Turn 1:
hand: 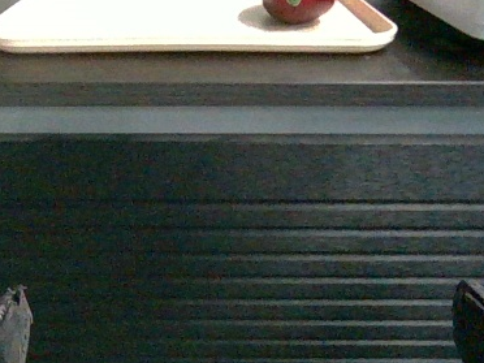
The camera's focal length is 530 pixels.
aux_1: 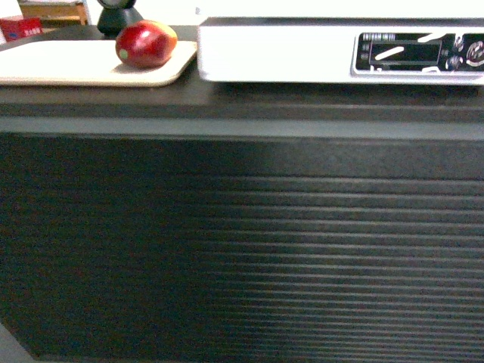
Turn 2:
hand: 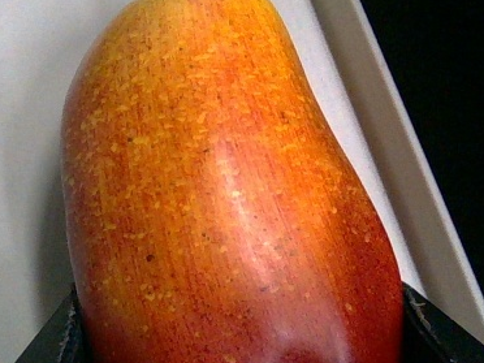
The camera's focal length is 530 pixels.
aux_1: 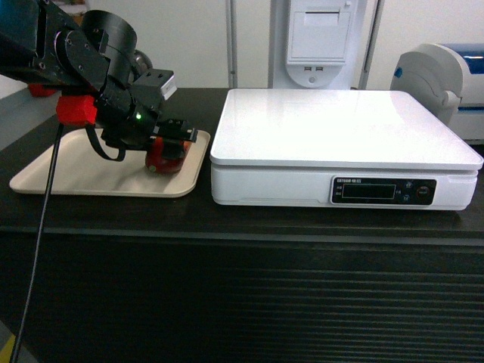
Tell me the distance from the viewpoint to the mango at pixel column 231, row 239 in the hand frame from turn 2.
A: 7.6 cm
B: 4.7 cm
A
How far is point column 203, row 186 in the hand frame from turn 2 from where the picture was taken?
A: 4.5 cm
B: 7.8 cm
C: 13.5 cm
B
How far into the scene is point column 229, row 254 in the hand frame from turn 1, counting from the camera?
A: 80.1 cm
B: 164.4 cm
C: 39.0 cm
C
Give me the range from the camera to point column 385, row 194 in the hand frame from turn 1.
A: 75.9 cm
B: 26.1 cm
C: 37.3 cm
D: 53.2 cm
C
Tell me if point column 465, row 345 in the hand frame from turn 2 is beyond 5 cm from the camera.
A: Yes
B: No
A
